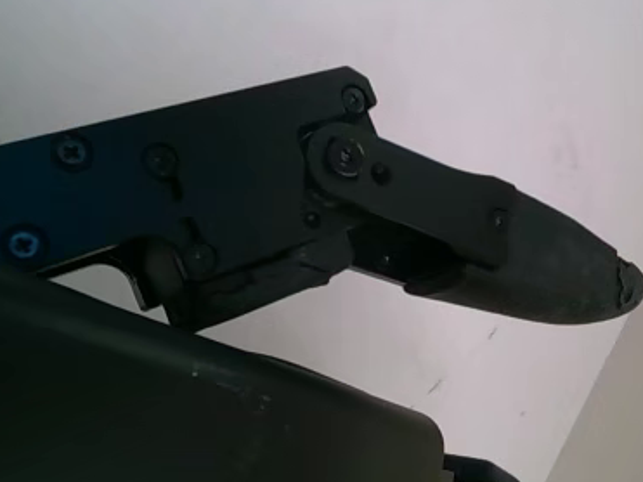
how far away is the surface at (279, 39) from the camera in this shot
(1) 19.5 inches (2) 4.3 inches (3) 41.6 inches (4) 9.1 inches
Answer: (4)
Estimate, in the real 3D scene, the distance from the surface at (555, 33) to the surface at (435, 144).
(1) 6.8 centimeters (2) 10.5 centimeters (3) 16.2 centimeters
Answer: (2)
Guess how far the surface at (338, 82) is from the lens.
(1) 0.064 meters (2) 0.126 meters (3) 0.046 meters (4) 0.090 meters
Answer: (4)
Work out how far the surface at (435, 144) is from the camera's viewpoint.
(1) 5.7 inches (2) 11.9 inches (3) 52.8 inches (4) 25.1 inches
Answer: (2)
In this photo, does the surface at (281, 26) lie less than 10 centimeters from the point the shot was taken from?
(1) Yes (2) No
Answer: (2)
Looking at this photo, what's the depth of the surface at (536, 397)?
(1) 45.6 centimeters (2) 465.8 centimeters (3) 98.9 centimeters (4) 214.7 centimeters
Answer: (1)
